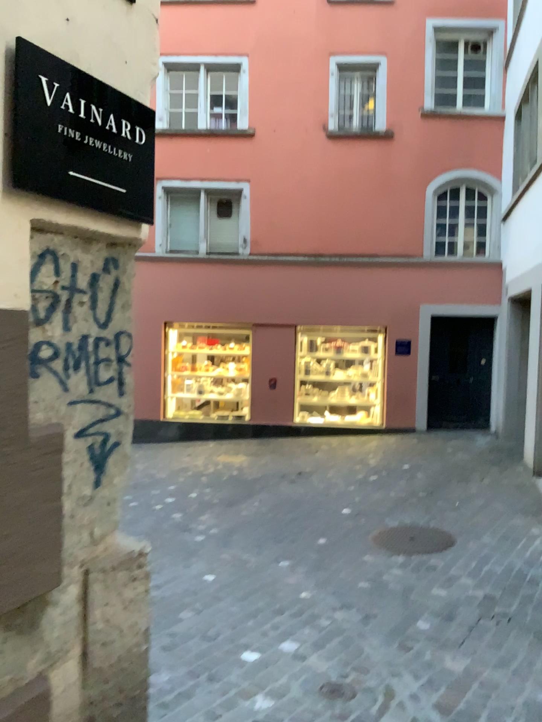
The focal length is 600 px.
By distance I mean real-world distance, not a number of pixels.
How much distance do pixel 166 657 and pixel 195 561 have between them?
1.62 metres

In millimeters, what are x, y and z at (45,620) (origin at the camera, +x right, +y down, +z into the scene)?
(-698, 832, 1873)

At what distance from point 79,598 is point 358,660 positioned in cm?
182

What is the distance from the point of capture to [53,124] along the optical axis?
1711 mm

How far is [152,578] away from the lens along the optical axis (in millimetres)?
4398

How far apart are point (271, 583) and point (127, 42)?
3.54 meters

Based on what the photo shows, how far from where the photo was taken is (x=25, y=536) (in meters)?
1.77

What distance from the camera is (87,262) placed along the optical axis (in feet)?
6.53

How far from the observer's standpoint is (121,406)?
2.18 meters

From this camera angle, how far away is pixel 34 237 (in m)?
1.77

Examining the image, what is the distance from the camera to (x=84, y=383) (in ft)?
6.60

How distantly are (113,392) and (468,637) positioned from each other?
8.65 ft

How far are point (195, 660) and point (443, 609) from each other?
1671 mm

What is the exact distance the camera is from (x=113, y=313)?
2.11 m

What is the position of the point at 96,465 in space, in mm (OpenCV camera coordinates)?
(-601, 388, 2082)

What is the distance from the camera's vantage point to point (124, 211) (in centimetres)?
201

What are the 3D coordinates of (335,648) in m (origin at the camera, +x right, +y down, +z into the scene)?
(0.36, 1.63, 3.32)
